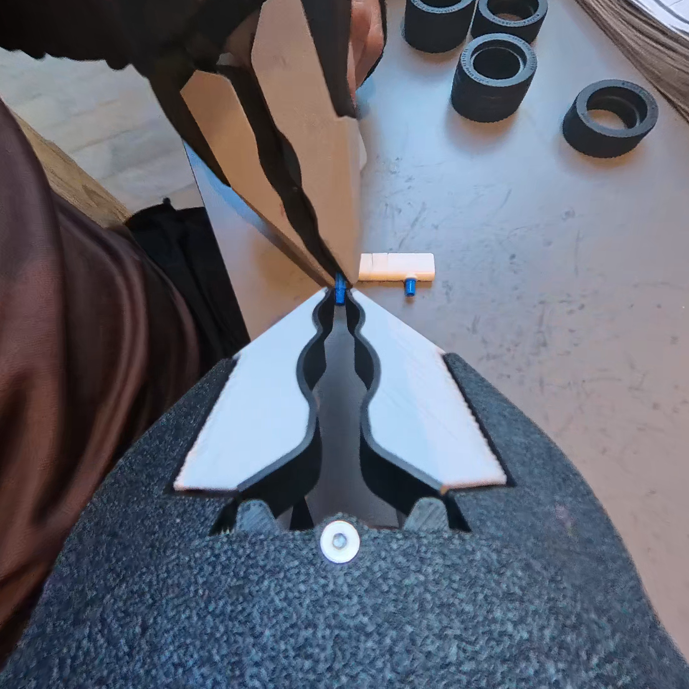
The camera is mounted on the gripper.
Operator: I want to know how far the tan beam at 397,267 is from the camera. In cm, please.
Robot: 17.4 cm
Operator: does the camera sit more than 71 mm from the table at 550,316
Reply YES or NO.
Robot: YES
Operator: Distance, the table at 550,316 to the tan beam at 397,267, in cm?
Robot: 8.0 cm
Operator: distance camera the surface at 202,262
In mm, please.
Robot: 301 mm
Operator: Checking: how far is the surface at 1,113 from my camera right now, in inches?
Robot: 6.7 in
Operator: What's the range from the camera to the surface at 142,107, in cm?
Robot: 114.1 cm
